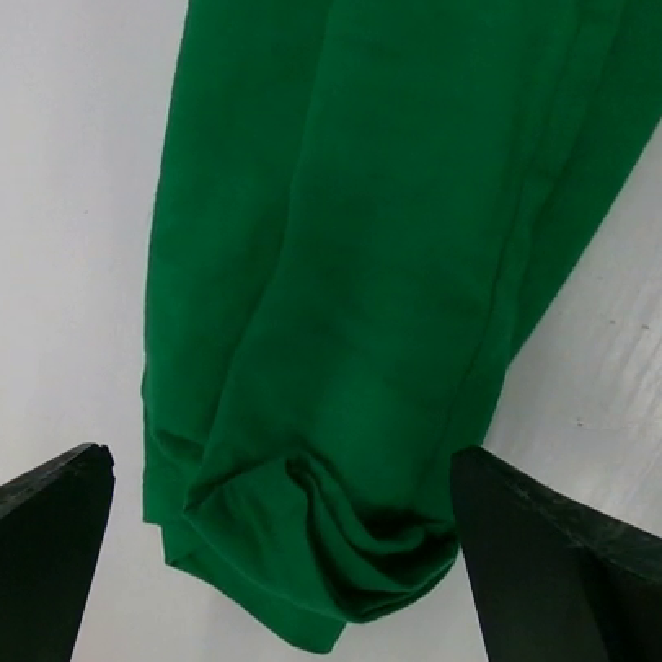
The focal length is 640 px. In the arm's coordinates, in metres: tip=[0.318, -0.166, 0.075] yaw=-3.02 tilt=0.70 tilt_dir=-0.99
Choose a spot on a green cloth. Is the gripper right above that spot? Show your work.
Green cloth: pixel (400, 158)
Where the gripper would land: (323, 410)
Gap right in the image ≈ 0.019 m
Gap up in the image ≈ 0.066 m
Image right, in the arm's axes = (cos(yaw), sin(yaw)) = (cos(-3.02), sin(-3.02)) = (-0.993, -0.121)
Image up, in the arm's axes = (-sin(yaw), cos(yaw)) = (0.121, -0.993)
Move = gap right * image right + gap up * image up = 0.019 * (-0.993, -0.121) + 0.066 * (0.121, -0.993) = (-0.011, -0.068) m
New position = tip + move = (0.318, -0.166) + (-0.011, -0.068) = (0.307, -0.234) m
Length of the move = sqrt((-0.011)^2 + (-0.068)^2) = 0.069 m
Lined up (within 0.02 m)? 0.069 >= 0.02, so no
